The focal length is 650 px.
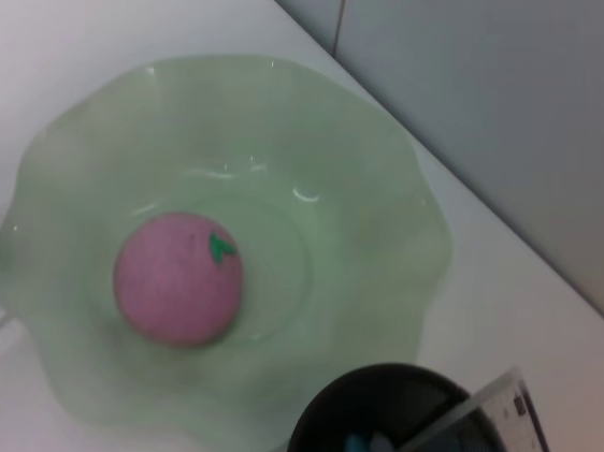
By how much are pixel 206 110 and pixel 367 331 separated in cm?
15.3

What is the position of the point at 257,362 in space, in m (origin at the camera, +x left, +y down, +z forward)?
(0.023, 0.072, 0.342)

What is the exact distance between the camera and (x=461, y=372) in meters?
0.354

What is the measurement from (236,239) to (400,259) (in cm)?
9.4

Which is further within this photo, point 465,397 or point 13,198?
point 13,198

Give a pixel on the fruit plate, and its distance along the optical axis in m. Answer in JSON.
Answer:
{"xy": [400, 214], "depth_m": 0.355}

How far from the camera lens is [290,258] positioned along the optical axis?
37.2 cm

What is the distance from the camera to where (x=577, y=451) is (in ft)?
1.117

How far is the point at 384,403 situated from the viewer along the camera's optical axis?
0.263m

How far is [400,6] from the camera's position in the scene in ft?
1.226

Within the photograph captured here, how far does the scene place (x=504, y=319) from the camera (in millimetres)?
371

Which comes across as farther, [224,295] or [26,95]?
[26,95]

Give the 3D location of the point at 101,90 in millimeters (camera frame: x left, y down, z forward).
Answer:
(106, -71, 344)

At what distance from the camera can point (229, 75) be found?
0.365 meters

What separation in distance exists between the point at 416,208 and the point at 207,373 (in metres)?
0.140

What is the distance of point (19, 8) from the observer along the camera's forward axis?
0.442 meters

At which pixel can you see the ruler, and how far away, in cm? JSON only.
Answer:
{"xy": [485, 410], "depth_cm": 22.7}

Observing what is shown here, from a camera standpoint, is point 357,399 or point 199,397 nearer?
point 357,399

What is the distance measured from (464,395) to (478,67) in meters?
0.188
